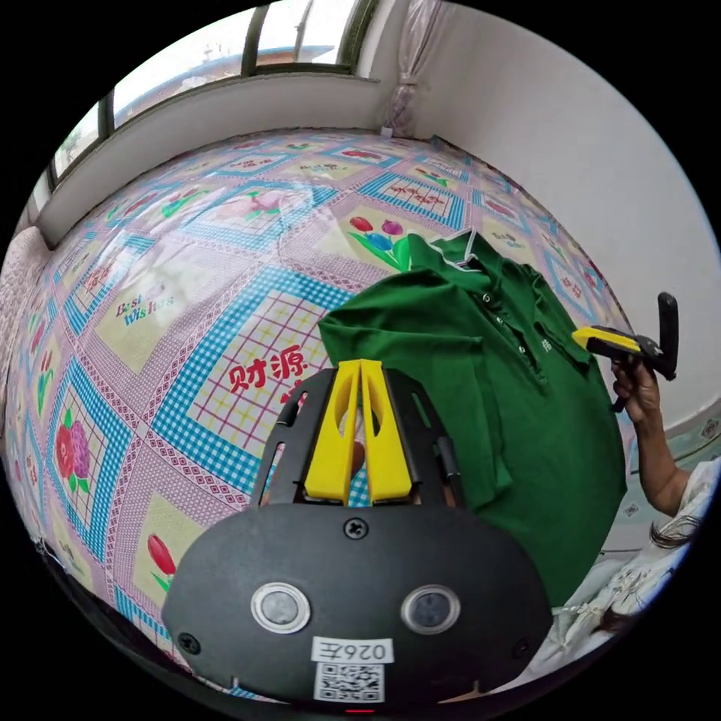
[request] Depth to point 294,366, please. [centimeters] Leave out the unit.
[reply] 21.6
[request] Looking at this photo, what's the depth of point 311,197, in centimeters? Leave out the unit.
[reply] 35.1
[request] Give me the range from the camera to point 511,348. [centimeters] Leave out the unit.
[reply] 26.6
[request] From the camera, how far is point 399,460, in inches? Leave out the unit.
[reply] 2.8
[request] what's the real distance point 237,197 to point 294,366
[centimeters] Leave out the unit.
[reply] 44.3
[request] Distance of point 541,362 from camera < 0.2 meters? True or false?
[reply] false
